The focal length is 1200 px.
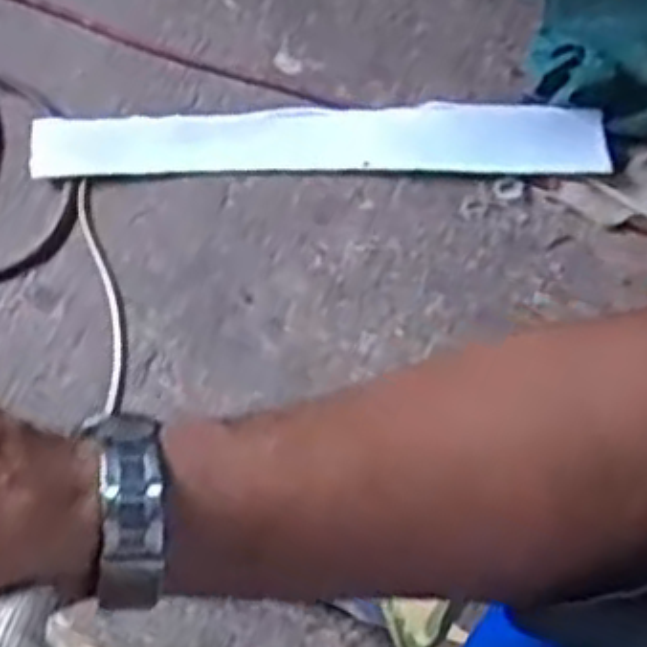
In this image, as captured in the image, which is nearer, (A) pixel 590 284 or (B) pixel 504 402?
(B) pixel 504 402

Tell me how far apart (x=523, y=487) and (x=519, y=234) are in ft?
3.699

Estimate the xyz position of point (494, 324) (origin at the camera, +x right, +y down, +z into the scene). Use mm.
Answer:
(196, 0, 1456)

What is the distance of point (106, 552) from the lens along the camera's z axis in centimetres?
36.3

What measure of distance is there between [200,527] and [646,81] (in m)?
1.235

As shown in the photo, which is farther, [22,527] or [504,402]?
[504,402]

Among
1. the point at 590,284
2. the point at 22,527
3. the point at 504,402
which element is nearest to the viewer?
the point at 22,527

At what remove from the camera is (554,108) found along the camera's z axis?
146.0cm

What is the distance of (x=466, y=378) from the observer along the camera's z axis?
39.5cm

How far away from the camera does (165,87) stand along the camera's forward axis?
1.444 m

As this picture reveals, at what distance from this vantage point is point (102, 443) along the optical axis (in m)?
0.375

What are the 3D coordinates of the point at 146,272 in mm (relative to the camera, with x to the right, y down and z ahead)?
(-204, -59, 1380)

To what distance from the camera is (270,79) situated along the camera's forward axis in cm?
147.1

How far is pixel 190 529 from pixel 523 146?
1170 millimetres

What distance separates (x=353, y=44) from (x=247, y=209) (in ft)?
0.835

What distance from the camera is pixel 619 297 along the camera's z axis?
58.00 inches

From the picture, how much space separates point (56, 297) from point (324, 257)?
0.319 m

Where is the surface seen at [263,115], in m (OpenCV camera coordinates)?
(-0.073, -0.252, 1.454)

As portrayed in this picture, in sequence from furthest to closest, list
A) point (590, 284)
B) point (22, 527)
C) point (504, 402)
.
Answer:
1. point (590, 284)
2. point (504, 402)
3. point (22, 527)

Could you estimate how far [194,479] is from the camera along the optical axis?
368 millimetres

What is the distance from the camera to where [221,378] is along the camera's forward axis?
1.341 meters

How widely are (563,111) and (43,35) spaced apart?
0.630 m
